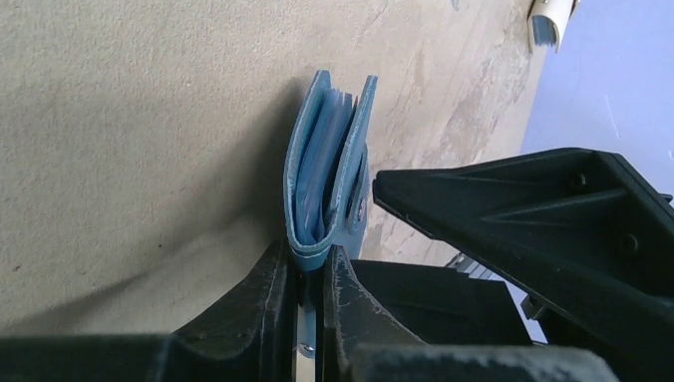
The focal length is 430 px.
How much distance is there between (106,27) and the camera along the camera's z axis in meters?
0.10

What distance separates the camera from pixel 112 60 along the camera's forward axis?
10.8 cm

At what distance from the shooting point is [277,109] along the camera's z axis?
0.17 metres

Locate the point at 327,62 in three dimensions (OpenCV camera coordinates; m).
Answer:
(-0.004, -0.055, 0.181)

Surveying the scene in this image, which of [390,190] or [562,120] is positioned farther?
[562,120]

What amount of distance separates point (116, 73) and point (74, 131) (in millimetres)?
18

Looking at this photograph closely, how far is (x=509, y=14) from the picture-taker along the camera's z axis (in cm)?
37.2

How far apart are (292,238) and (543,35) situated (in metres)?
0.44

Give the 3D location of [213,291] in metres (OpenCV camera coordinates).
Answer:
(-0.048, 0.039, 0.167)

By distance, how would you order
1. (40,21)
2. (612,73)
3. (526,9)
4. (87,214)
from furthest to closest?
(612,73) → (526,9) → (87,214) → (40,21)

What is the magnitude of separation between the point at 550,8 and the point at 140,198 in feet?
1.41

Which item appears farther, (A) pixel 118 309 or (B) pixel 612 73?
(B) pixel 612 73

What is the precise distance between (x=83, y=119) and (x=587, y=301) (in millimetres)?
143

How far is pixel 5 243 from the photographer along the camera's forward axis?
10.1 cm

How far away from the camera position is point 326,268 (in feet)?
0.38

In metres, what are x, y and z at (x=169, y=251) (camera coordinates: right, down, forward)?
(-0.056, 0.020, 0.143)

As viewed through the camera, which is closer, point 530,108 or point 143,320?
point 143,320

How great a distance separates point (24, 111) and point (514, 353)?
0.359 feet

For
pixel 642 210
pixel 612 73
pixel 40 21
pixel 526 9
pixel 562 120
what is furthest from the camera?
pixel 562 120

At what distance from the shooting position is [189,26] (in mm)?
123

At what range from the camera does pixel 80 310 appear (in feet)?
0.40

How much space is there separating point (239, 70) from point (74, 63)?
2.09 inches

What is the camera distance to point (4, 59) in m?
0.09
